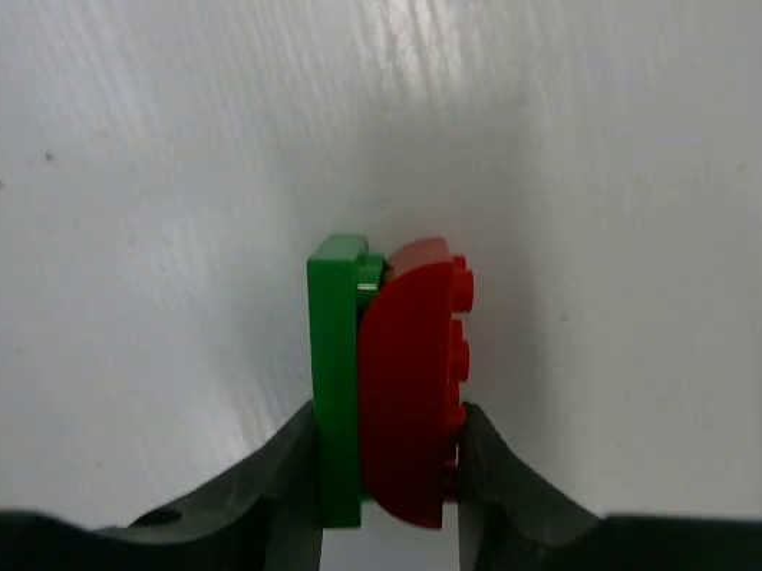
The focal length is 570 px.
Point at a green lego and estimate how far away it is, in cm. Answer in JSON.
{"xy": [343, 273], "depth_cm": 11.2}
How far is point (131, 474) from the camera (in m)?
0.158
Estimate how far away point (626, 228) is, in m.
0.135
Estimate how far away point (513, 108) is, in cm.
12.7
